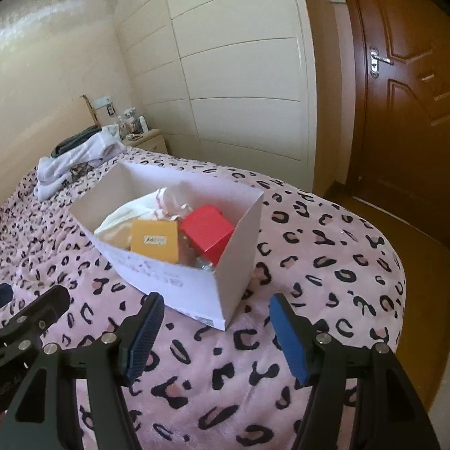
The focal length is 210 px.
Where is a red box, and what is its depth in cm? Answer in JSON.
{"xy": [205, 227], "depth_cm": 20.9}
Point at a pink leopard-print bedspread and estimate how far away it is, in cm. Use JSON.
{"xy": [211, 388], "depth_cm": 21.3}
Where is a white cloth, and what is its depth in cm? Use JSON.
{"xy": [55, 172], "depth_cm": 76.5}
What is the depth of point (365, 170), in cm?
102.0
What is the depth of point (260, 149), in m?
1.045
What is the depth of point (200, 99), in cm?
107.9
